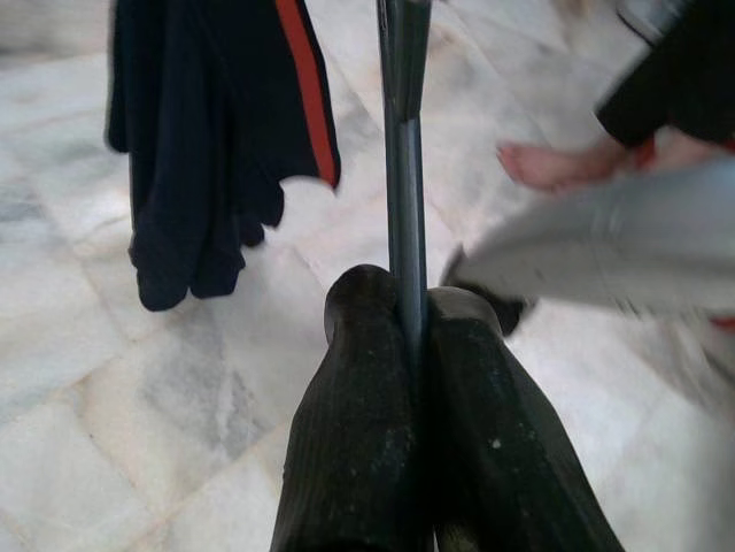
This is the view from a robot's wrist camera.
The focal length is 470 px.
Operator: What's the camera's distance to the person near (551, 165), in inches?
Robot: 36.5
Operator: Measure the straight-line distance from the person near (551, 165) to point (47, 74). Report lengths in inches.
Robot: 38.4
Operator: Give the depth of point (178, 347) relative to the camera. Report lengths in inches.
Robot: 29.7
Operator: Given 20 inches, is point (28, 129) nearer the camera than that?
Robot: No
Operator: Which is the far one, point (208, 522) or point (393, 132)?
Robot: point (208, 522)
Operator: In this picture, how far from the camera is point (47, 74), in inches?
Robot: 33.6
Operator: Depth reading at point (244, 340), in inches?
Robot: 30.9
